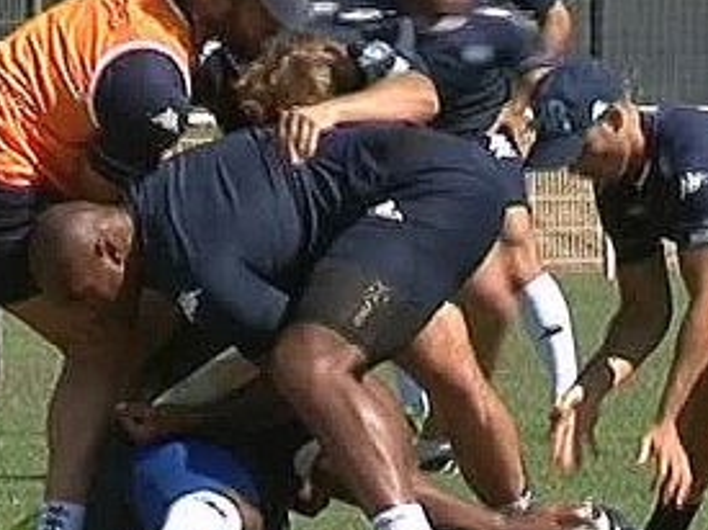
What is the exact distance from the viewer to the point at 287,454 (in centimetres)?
1930

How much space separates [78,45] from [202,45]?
11.3 inches

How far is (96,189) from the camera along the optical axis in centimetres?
1892

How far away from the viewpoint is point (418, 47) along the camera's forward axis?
2320 centimetres

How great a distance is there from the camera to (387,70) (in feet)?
63.4

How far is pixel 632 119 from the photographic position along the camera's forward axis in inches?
756

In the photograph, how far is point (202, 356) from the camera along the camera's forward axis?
1970 centimetres

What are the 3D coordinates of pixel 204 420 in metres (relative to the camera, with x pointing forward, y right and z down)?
(19.22, -0.35, 0.37)

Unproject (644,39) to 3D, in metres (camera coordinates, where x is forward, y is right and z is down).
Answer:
(61.48, 2.21, -1.71)

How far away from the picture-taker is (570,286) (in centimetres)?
5136

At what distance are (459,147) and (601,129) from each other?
0.37 meters

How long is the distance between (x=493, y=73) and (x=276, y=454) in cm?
542

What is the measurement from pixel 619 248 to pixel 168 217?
2.13 meters

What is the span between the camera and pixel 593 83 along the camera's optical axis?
62.2ft

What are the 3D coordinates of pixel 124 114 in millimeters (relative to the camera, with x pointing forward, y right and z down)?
(18416, -522, -343)

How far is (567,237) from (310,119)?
36.1 m

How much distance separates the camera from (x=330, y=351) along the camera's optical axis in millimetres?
18158

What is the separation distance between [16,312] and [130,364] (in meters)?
0.39
